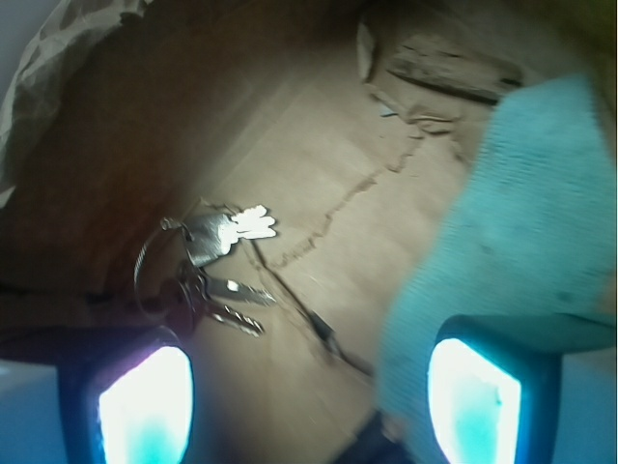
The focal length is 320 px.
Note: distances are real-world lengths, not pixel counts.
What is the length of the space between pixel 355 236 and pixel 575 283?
0.283 ft

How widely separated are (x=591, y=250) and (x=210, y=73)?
0.18 m

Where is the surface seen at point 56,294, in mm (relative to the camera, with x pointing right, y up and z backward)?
(-118, -29, -151)

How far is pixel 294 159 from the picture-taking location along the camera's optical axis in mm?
167

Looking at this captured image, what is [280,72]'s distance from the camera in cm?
17.0

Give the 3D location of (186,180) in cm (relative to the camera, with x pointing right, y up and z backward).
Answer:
(-6.1, 3.2, -18.0)

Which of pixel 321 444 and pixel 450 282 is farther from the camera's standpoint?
pixel 321 444

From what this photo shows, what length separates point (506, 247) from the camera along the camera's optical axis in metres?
0.12

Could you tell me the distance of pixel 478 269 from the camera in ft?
0.38

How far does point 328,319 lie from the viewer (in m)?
0.15

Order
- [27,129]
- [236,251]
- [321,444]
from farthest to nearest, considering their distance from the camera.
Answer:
1. [236,251]
2. [321,444]
3. [27,129]

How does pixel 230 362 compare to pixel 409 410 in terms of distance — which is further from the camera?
pixel 230 362

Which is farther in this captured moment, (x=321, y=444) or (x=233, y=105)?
(x=233, y=105)

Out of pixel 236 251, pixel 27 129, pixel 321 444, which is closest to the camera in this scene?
pixel 27 129

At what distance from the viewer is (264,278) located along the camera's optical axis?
0.16 m

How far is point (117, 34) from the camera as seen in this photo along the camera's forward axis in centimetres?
11.4

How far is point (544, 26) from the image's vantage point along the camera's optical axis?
0.12 metres

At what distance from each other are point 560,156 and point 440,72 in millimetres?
60

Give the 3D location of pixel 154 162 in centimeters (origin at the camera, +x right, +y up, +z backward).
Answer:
(-7.5, 4.0, -17.0)

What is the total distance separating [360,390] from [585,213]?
0.11 meters

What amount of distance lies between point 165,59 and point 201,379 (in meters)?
0.16

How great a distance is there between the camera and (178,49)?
143mm

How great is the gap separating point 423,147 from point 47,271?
18.6cm
